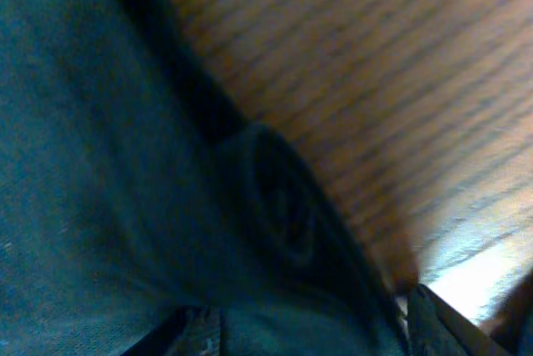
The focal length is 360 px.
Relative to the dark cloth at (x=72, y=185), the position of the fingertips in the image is lower.
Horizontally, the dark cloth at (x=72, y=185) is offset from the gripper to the left.
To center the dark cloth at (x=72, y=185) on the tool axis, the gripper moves 5.8 centimeters left and 3.4 centimeters up.
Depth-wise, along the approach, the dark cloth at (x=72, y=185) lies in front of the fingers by 0.7 centimeters.
